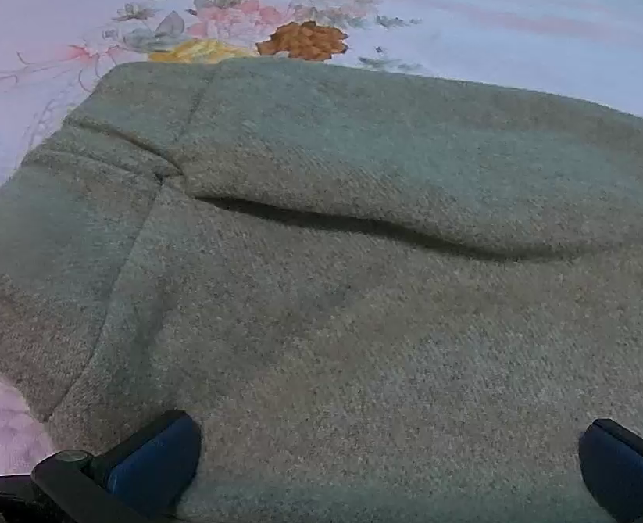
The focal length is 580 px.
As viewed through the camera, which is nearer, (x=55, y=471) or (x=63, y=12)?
(x=55, y=471)

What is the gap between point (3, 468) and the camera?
0.13 metres

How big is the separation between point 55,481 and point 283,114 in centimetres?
14.3

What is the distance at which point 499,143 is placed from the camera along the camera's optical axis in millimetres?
203

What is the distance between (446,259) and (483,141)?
0.06 m

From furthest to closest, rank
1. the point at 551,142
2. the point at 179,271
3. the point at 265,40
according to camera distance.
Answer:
the point at 265,40
the point at 551,142
the point at 179,271

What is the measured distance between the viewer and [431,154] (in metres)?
0.19

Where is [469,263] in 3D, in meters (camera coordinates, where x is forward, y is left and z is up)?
(0.167, -0.043, 0.000)

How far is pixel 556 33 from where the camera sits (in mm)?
393

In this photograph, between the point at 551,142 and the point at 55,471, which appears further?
the point at 551,142

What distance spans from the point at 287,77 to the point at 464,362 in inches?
5.24

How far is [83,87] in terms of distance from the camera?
0.936 ft

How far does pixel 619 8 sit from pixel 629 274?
442 millimetres

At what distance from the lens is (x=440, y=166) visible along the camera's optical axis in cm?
18.5

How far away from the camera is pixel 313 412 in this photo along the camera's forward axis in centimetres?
12.8

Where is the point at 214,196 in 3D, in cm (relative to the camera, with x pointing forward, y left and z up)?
(17.3, 3.2, 1.9)

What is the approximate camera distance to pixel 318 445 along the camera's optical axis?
0.402 feet

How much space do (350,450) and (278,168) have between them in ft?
0.28

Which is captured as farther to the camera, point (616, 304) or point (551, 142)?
point (551, 142)

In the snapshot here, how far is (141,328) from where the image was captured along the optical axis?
14.0 centimetres

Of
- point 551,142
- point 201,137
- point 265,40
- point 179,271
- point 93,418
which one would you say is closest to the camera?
point 93,418

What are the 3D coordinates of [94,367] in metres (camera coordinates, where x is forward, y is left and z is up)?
(0.128, 0.053, -0.024)
